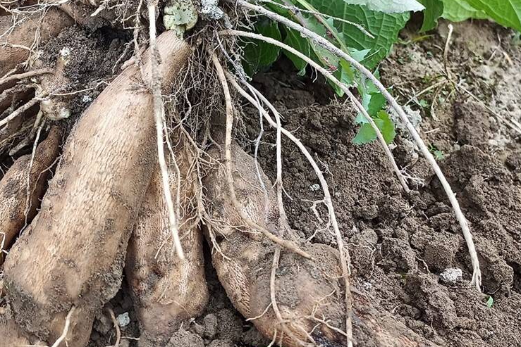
Is it the case that the spot at (331, 129) is closer to the camera than the thin white root at (405, 121)? Write 1 for yes and 0 for no.
Answer: 0
Is the separation between the spot at (426, 86) and the camera under 110cm? Write 1 for yes and 0 for no.
Answer: 1
Range to the spot at (65, 257)? [cm] Just the number.
Answer: 56.0
I want to know how far the thin white root at (405, 121) is from the spot at (331, 129). [cm] Just the number.
Answer: 12.3
